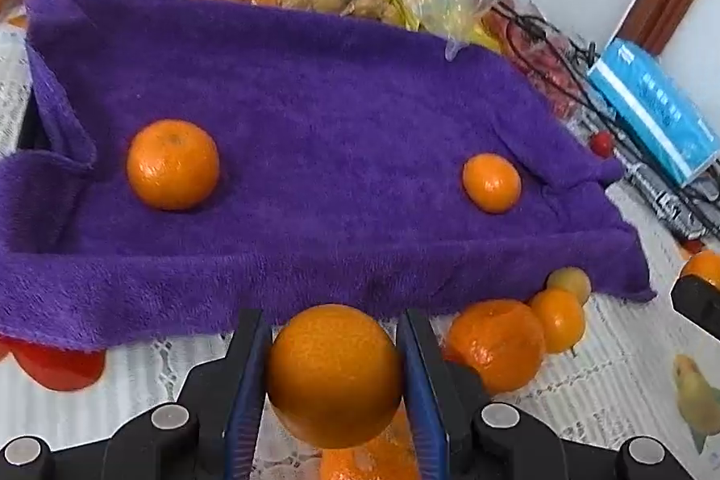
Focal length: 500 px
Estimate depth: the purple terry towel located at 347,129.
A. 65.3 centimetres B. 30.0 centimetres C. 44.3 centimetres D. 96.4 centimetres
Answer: B. 30.0 centimetres
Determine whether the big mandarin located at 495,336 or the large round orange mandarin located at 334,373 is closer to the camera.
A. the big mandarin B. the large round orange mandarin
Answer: B. the large round orange mandarin
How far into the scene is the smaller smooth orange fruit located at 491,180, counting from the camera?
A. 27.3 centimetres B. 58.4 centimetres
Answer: A. 27.3 centimetres
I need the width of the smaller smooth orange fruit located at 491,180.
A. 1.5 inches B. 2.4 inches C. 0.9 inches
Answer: A. 1.5 inches
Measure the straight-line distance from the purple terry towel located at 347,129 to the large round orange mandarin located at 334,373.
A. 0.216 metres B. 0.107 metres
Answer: A. 0.216 metres
